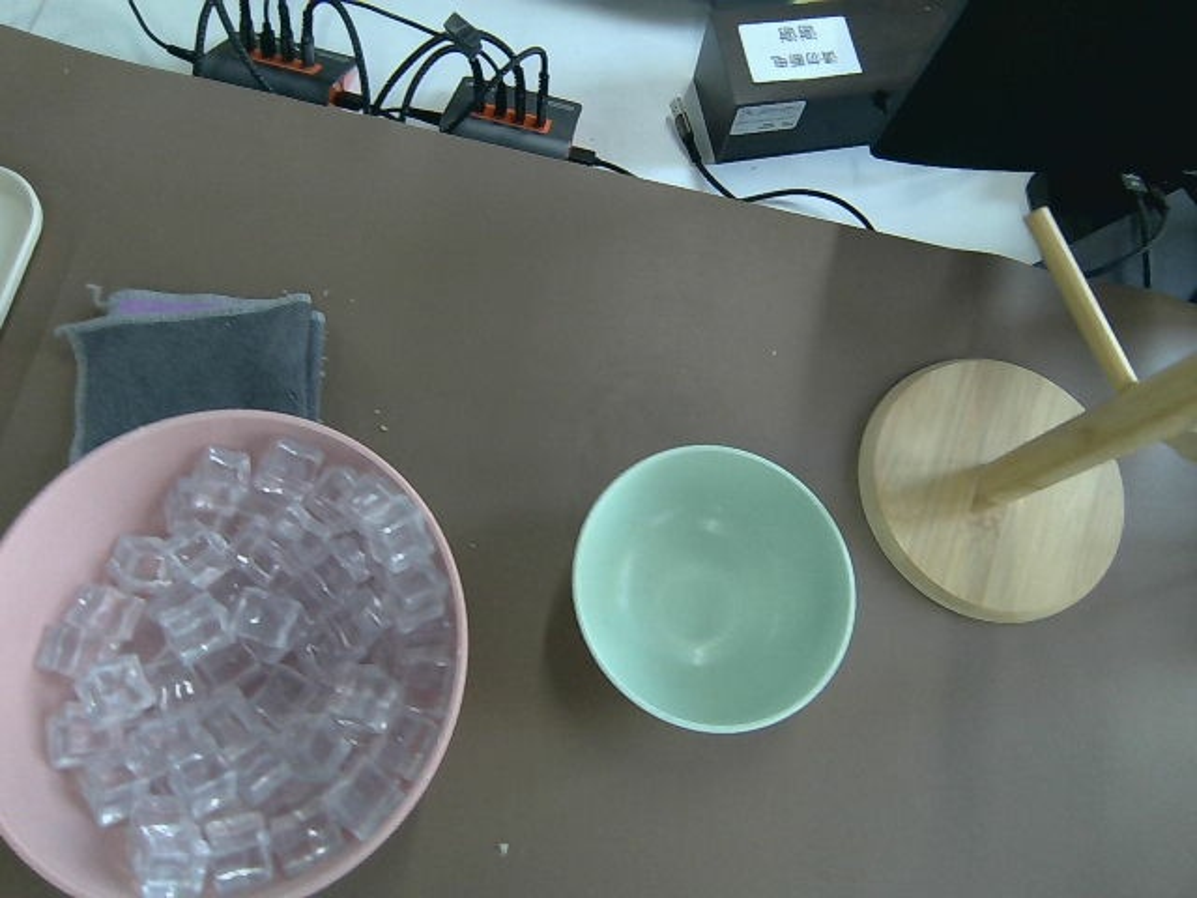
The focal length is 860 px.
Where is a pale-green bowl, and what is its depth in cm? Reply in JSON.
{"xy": [713, 565], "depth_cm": 45.8}
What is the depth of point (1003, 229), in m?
0.662
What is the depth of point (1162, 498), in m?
0.500
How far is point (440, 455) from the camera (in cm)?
47.4
